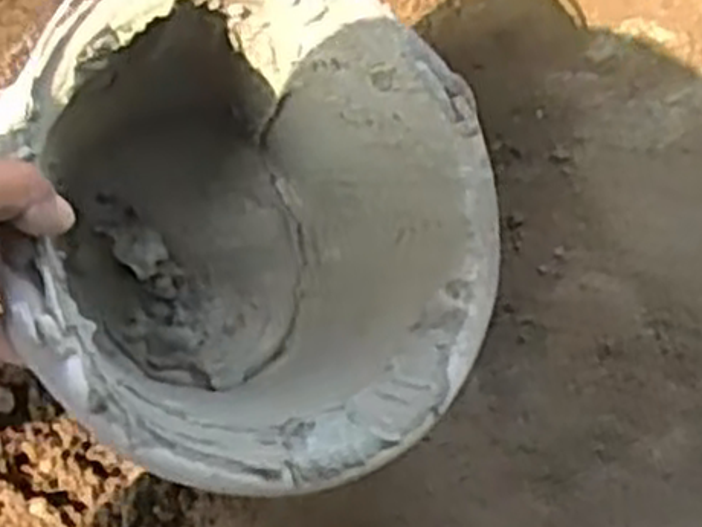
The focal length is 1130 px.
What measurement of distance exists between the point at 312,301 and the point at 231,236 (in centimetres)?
6.4

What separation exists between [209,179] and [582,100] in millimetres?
256

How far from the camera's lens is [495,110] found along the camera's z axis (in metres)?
0.762

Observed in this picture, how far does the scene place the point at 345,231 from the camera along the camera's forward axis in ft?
2.286

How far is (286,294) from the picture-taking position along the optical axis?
27.22 inches

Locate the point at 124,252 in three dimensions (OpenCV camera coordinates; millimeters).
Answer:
(-128, -6, 643)

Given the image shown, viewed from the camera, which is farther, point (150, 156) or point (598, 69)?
point (598, 69)

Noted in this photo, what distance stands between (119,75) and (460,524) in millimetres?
321

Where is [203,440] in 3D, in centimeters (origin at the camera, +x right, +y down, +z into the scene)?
(-6.9, 8.3, 53.3)

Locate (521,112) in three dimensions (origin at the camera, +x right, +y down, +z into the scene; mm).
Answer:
(115, -102, 761)

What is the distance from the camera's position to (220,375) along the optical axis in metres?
0.671

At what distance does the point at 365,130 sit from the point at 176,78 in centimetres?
10.9

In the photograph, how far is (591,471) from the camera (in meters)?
0.671

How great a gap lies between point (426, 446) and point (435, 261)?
13.5 cm

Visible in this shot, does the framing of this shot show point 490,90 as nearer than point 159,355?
No

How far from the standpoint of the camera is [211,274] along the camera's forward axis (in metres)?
0.694

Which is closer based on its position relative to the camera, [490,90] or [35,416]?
[35,416]

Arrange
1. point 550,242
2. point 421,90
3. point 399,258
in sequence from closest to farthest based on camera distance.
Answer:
point 421,90 < point 399,258 < point 550,242

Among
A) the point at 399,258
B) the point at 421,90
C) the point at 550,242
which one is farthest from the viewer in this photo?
the point at 550,242

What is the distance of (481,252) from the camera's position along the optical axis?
1.936 ft

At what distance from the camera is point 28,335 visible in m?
0.498

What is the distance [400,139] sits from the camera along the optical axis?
61.8cm

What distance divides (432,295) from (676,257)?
0.208 metres
